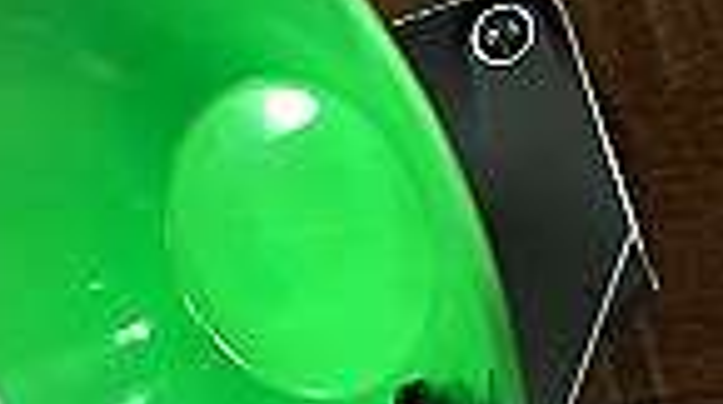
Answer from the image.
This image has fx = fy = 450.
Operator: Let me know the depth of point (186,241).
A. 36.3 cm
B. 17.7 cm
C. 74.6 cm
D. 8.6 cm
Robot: B. 17.7 cm
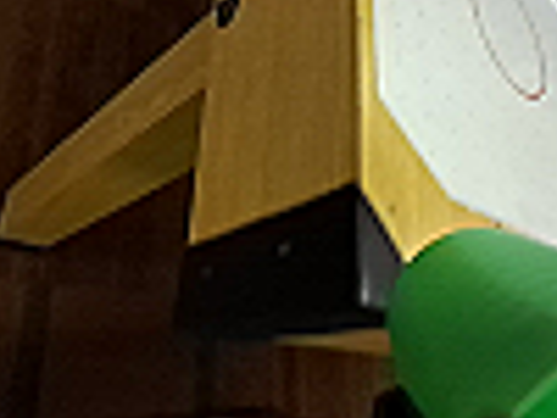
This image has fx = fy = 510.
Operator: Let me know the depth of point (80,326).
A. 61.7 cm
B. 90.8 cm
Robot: B. 90.8 cm
